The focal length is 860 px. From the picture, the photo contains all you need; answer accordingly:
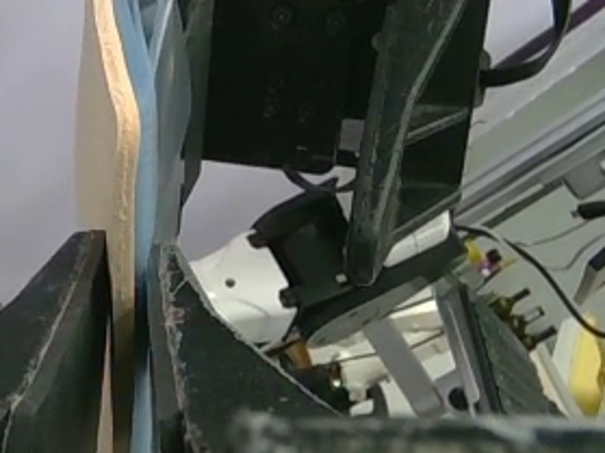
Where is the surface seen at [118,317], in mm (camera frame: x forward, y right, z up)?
(136, -30, -15)

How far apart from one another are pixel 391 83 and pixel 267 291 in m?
0.382

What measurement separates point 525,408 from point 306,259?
0.874 feet

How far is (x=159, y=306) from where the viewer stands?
0.109 metres

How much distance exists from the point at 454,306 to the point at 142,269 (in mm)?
582

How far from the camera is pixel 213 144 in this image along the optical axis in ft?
0.819

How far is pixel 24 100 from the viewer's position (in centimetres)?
76.1

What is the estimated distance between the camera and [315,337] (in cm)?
59.0

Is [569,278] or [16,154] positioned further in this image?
[569,278]

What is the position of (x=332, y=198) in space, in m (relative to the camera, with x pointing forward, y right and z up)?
(0.603, 0.019, 0.020)

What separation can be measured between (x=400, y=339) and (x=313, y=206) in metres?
0.329

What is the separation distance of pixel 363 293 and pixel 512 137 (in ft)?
1.149

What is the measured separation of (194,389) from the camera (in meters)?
0.083

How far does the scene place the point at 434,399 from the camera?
0.893 metres

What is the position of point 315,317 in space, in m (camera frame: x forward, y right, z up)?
(0.581, 0.007, -0.060)

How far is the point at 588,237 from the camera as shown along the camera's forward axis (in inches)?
31.00

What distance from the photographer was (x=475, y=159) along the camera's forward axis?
2.834 ft

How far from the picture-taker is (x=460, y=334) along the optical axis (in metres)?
0.693

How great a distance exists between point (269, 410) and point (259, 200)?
802 millimetres
